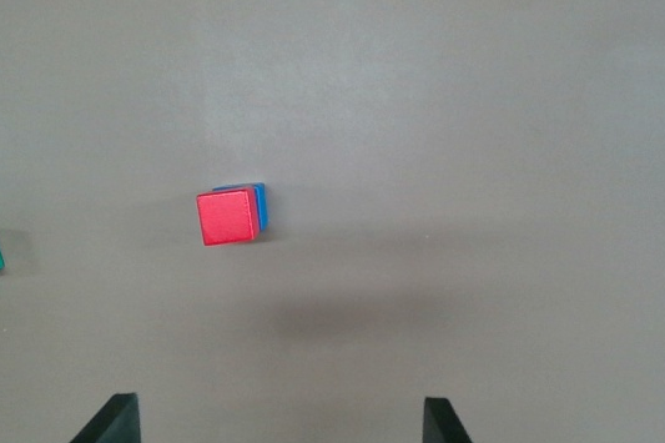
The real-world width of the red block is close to 54 mm.
